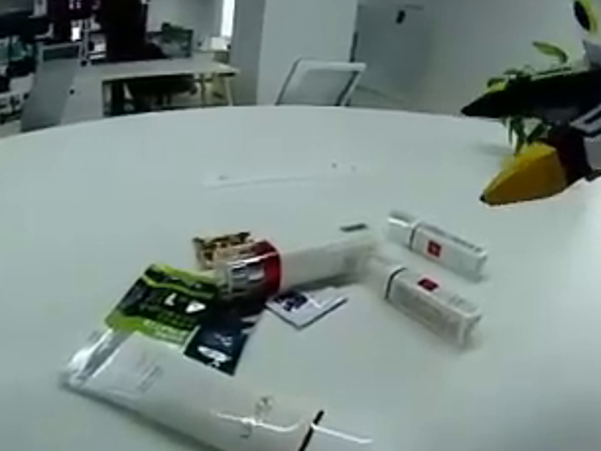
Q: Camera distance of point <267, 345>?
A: 0.304 m.
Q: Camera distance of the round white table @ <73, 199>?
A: 0.528 m.
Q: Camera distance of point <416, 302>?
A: 0.346 m.
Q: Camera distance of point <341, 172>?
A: 0.694 m.
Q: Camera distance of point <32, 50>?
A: 4.197 m.
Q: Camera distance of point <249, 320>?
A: 0.329 m.
